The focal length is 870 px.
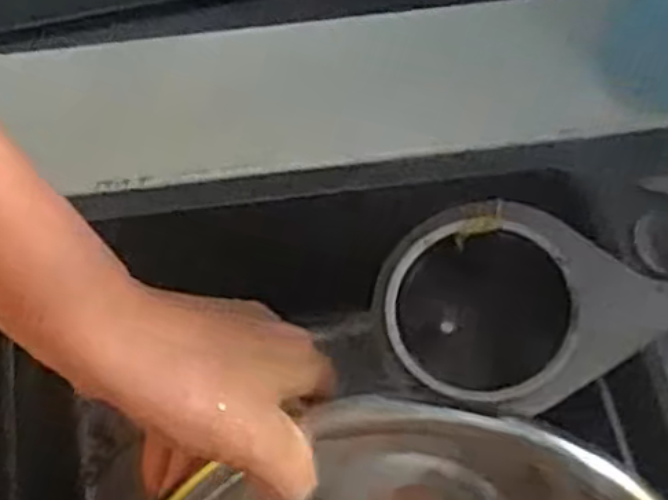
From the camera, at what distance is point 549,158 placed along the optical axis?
540 mm

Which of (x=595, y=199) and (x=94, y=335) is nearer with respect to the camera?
(x=94, y=335)

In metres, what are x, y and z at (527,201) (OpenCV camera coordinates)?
(0.114, -0.030, 0.543)

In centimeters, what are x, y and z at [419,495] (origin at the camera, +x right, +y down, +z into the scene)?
(6.9, 20.4, 74.8)

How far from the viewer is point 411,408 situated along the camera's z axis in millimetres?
334

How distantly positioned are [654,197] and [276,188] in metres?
0.22

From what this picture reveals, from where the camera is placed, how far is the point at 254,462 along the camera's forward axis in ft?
1.01

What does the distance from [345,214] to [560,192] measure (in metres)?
0.13

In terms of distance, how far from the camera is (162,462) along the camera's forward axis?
37.6 centimetres

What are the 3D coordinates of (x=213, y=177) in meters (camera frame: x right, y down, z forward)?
(-0.072, -0.043, 0.509)

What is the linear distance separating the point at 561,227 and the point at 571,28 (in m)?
0.14

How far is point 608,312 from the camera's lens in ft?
1.69

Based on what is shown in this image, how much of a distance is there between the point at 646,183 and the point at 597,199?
0.03 m

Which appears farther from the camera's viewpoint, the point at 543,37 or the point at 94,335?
the point at 543,37

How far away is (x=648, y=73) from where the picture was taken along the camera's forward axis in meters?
0.57

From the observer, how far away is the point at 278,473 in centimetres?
31.5

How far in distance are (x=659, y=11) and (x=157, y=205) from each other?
13.29 inches

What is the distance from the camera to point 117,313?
0.28 m

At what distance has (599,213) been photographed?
1.755 feet

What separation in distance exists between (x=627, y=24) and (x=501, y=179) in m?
0.14
